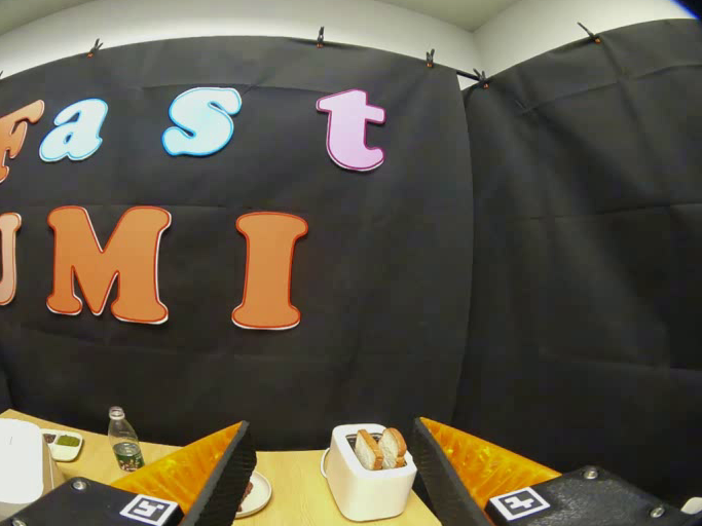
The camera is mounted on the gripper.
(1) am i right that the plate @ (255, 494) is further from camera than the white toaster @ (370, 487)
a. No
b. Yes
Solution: b.
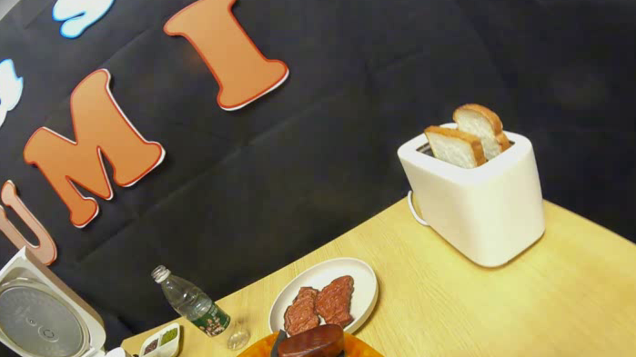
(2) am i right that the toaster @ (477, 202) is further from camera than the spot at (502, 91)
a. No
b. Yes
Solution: a.
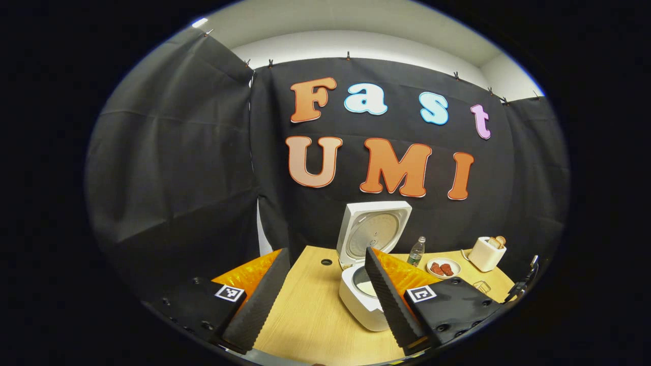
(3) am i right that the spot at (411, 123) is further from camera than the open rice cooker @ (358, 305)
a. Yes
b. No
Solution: a.
